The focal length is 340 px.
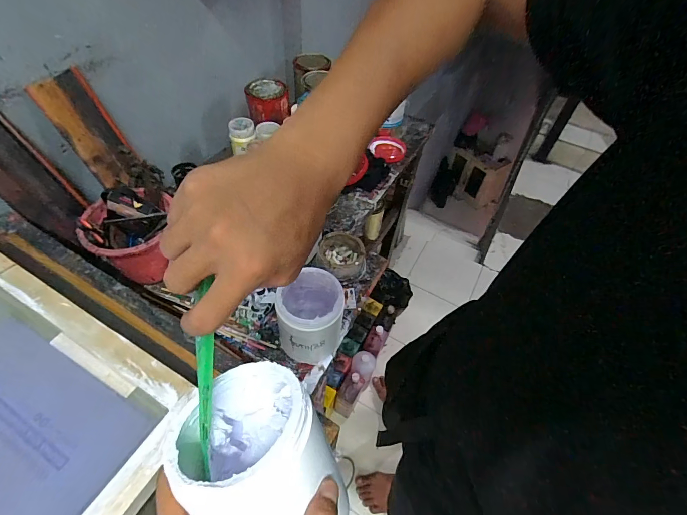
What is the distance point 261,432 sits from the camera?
0.292m

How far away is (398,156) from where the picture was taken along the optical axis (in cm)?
94.5

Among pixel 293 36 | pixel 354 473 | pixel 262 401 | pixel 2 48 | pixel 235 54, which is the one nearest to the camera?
pixel 262 401

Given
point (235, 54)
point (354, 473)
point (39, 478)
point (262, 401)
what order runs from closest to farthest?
point (262, 401) → point (39, 478) → point (235, 54) → point (354, 473)

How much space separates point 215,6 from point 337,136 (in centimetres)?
82.2

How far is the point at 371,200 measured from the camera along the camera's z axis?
842 millimetres

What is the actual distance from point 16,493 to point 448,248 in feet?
5.802

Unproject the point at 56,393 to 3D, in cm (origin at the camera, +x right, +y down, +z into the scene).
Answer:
(-31.7, 15.0, 37.9)

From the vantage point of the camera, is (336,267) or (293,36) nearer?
(336,267)

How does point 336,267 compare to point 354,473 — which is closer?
point 336,267

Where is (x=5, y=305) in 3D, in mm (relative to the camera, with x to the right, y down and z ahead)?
(-427, 61, 436)

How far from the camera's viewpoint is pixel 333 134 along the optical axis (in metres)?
0.228

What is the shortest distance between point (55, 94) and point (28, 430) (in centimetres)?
55.3

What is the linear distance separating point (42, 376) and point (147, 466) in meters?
0.184

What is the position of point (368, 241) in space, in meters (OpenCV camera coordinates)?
(0.087, -0.055, 1.202)

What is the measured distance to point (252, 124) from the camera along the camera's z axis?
0.849 metres

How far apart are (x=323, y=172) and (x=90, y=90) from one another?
676 mm

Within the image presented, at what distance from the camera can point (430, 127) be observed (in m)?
1.077

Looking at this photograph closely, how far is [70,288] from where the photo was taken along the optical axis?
1.532 feet

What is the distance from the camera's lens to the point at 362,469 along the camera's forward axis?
117.5 cm

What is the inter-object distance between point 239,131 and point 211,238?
748mm

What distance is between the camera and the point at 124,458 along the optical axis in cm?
35.2

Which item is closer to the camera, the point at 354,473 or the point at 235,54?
the point at 235,54
